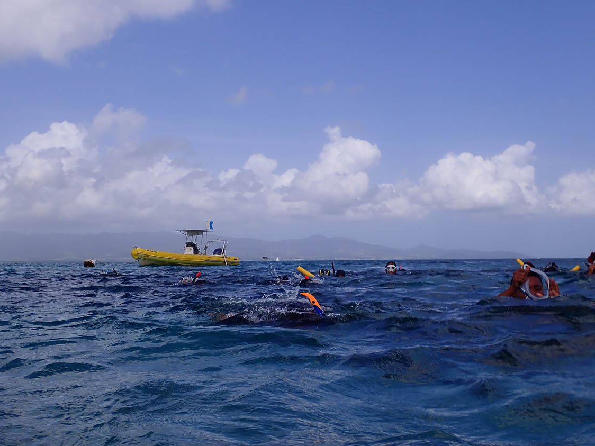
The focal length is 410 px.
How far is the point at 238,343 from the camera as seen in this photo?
28.4 feet

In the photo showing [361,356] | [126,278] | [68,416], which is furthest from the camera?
[126,278]

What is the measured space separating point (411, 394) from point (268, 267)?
49.5 metres

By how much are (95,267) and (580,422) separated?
61.0 metres

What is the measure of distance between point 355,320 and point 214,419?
6.97 m

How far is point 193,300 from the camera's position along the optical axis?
15910 millimetres

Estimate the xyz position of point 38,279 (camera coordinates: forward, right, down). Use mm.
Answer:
(29877, -18895, 4176)

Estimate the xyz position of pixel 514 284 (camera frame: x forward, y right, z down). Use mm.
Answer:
(13023, 6769, 1935)

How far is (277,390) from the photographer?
18.4ft

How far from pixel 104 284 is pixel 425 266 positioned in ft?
129

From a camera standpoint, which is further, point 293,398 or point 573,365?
point 573,365

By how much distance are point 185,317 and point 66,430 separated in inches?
303

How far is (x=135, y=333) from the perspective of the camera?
9935 mm

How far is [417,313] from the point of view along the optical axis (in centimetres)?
1190

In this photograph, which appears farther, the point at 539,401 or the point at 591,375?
the point at 591,375

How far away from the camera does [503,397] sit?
517cm

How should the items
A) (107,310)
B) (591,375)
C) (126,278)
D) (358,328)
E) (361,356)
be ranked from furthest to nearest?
(126,278)
(107,310)
(358,328)
(361,356)
(591,375)

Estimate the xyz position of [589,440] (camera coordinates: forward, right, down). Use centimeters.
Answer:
(400, 279, 209)

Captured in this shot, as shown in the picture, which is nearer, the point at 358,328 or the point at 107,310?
the point at 358,328

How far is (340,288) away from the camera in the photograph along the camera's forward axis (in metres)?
19.9

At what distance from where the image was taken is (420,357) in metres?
7.15

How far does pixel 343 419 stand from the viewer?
183 inches

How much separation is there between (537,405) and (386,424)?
188cm
